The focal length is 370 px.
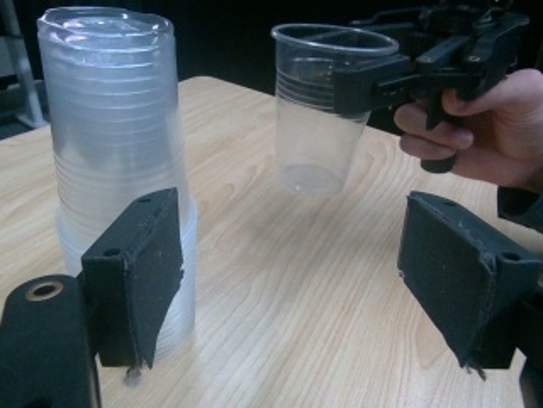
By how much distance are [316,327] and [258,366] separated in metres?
0.051

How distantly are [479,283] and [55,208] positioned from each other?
1.131 feet

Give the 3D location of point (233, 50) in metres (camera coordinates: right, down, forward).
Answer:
(-0.129, -0.517, 1.234)

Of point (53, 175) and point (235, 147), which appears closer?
point (53, 175)

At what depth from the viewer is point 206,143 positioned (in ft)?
1.511

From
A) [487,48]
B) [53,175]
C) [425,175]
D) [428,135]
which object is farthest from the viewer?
[425,175]

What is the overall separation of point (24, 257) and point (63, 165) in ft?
0.551

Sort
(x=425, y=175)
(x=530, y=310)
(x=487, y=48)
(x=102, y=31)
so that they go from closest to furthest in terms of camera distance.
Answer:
(x=530, y=310) → (x=102, y=31) → (x=487, y=48) → (x=425, y=175)

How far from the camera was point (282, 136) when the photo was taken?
233 millimetres

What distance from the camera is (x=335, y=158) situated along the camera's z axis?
228mm

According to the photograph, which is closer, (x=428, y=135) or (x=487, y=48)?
(x=487, y=48)

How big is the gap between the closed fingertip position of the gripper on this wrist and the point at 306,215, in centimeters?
25.2

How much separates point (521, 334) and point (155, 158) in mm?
137

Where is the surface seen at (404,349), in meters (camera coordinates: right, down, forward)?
(0.090, 0.099, 0.253)

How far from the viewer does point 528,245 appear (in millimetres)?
366

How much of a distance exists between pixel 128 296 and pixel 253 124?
0.476m

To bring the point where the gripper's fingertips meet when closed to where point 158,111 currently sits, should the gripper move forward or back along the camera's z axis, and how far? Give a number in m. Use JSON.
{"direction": "forward", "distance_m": 0.035}

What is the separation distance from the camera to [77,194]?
0.155m

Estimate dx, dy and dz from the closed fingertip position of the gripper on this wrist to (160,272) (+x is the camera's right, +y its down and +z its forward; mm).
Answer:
(-31, 8, -30)

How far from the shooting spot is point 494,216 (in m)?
0.405

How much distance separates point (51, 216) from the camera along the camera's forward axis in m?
0.315

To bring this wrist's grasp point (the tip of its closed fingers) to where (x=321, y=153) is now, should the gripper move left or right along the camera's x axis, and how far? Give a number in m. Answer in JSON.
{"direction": "right", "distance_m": 0.025}

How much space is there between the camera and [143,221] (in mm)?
81

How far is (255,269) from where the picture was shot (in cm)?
29.6

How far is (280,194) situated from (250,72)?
94.0 centimetres

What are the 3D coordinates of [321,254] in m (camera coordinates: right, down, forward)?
(0.043, 0.043, 0.321)

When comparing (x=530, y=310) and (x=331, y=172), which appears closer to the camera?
(x=530, y=310)
